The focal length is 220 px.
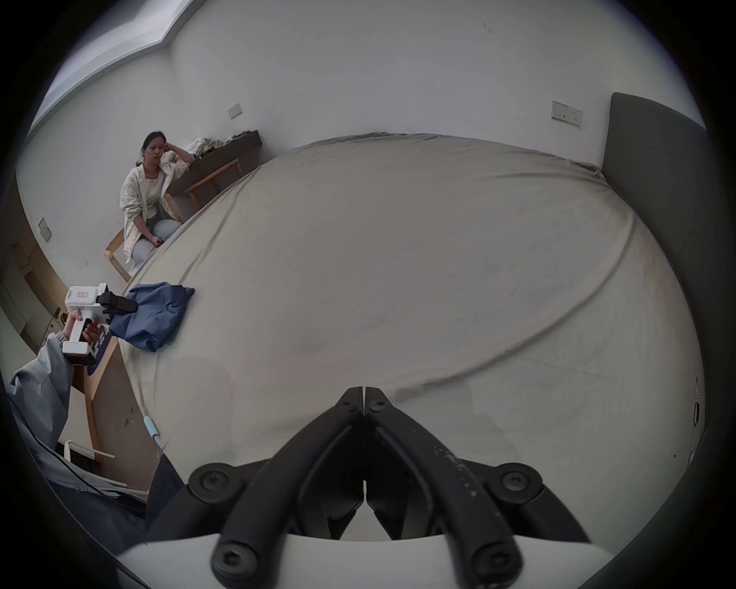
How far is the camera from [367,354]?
25.8 centimetres

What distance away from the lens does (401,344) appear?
10.23 inches

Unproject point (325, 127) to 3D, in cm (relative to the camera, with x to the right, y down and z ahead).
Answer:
(-27.3, -106.8, 111.0)

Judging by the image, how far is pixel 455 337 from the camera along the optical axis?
0.25 meters

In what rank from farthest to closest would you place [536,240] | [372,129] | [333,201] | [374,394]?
[372,129]
[333,201]
[536,240]
[374,394]

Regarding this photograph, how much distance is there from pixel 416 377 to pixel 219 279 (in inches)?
17.62

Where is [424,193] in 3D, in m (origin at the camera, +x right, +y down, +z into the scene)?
(0.137, -0.250, 0.488)

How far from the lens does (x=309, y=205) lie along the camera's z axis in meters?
0.55

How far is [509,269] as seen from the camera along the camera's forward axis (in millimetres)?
300

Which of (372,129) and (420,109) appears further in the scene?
(372,129)

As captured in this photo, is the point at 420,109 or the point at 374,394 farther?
the point at 420,109

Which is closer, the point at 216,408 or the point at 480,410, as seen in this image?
the point at 480,410

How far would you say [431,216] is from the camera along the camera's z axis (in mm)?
420

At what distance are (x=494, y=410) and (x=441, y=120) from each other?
125.9 centimetres

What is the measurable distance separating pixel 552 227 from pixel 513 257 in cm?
17.9

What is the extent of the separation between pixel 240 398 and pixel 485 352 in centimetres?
32.2

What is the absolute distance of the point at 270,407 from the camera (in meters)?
0.23

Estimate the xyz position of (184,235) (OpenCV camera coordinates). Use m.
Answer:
(-0.775, -0.252, 0.682)

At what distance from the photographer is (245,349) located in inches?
11.49

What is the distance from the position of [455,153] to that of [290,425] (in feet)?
3.10

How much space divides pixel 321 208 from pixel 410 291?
0.35 metres

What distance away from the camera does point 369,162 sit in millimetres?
715

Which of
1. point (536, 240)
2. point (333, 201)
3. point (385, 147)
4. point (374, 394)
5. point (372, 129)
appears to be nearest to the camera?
point (374, 394)
